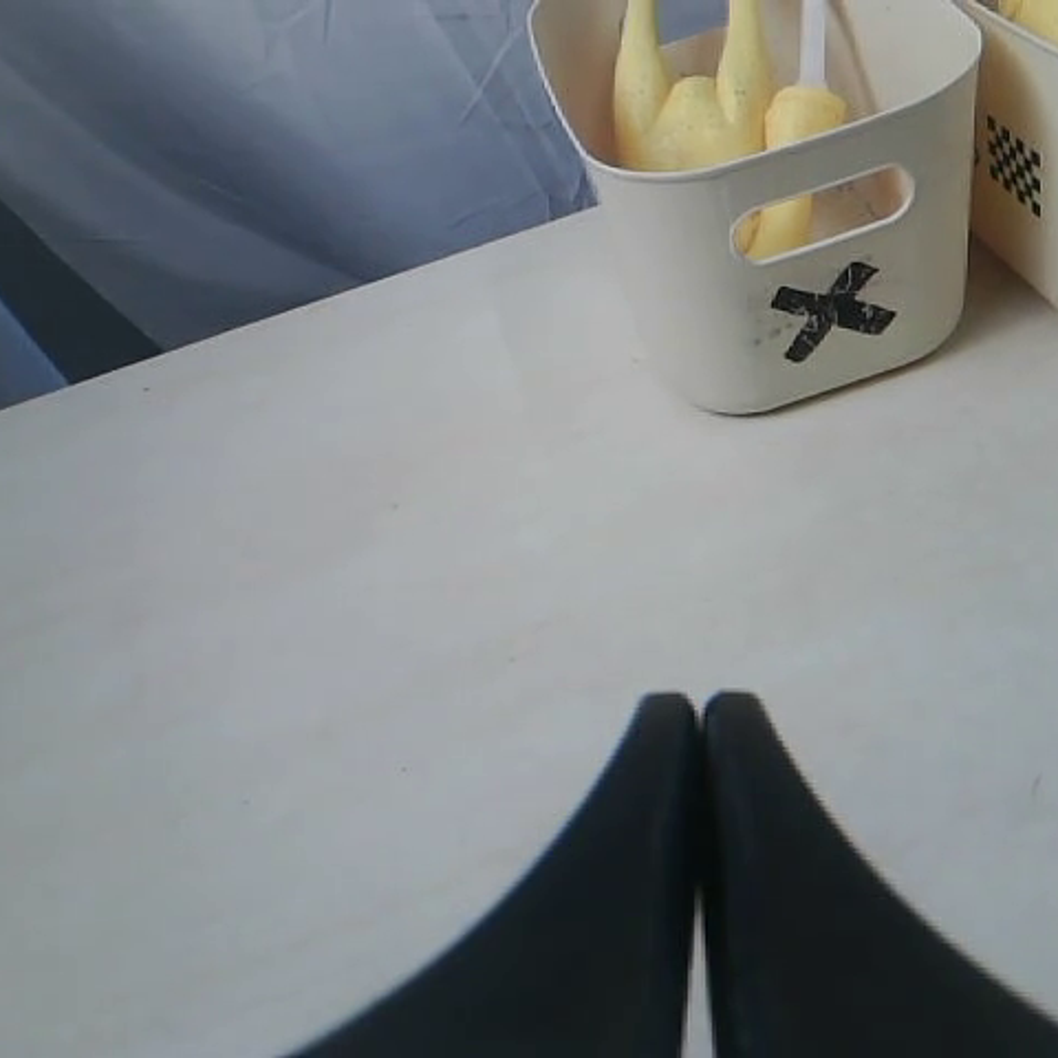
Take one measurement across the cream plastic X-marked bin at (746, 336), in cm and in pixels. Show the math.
Physical span ≈ 16.3 cm
Opposite edges: (600, 207), (968, 207)
Span in the image = 968 - 600 = 368 px
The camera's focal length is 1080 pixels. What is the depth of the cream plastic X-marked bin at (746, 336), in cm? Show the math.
Depth = focal length × physical span / span in the image = 1080 × 16.3 / 368 = 47.8 cm
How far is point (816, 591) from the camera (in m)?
0.45
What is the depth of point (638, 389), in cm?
56.6
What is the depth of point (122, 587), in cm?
53.7
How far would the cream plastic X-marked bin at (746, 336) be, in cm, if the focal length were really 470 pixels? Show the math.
Depth = focal length × physical span / span in the image = 470 × 16.3 / 368 = 20.8 cm
